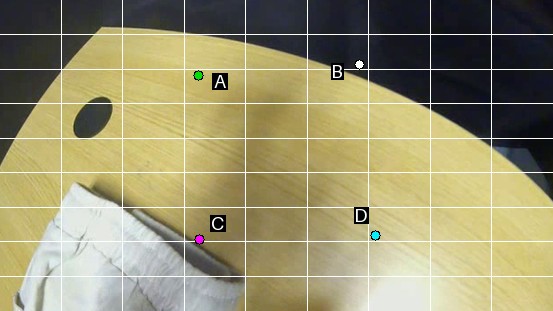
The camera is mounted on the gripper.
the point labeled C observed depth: 185 mm.
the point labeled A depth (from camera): 256 mm.
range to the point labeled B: 564 mm.
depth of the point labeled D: 176 mm.
